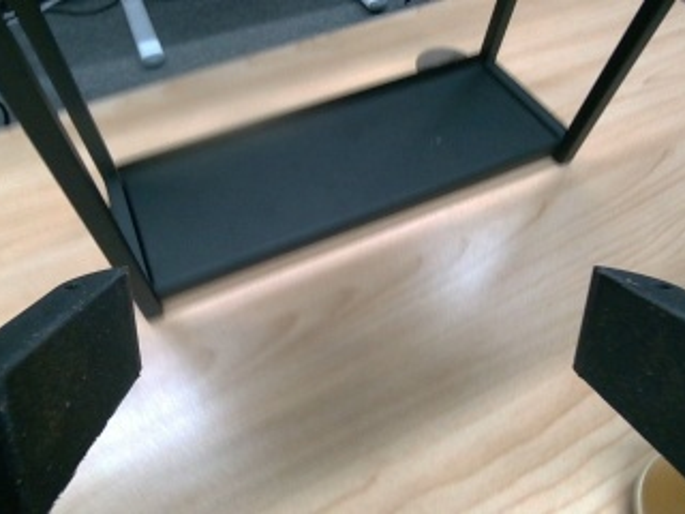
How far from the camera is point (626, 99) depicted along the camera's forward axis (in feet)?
1.32

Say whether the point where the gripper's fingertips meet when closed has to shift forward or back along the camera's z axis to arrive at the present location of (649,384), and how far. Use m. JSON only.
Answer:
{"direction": "back", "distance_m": 0.033}

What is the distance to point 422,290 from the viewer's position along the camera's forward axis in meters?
0.29

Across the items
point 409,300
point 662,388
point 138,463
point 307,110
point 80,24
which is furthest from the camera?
point 80,24

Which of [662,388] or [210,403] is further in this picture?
[210,403]

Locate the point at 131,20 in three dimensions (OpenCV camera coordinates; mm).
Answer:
(-671, -752, 1422)

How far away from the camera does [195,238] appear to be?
0.29 metres

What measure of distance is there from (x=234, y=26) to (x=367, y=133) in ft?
4.57

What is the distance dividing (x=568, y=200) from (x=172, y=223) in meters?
0.27

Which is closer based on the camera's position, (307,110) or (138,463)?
(138,463)

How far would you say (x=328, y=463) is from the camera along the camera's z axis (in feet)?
0.75

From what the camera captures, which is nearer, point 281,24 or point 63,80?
point 63,80

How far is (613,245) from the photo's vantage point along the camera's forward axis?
31.6 cm

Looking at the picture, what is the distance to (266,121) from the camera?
34.5 cm

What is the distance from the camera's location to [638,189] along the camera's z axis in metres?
0.35

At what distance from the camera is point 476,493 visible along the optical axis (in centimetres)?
23.3

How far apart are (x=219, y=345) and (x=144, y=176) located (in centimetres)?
13.9

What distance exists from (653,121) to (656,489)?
0.29 m

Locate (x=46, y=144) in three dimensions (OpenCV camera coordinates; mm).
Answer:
(-115, -44, 172)

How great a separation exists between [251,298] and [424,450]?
4.96 inches

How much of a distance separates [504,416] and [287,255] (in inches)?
6.09

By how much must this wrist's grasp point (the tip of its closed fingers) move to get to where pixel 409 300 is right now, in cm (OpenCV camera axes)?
(3.9, 1.9, 16.8)

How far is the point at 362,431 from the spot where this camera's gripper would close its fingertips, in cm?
15.0

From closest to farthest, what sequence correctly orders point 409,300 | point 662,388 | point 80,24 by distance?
point 662,388 → point 409,300 → point 80,24

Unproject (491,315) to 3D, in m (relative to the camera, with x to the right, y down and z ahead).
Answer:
(0.087, 0.035, 0.281)

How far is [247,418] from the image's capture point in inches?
9.36

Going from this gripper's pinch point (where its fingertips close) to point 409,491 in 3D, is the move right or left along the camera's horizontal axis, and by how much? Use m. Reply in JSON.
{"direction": "right", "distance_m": 0.031}
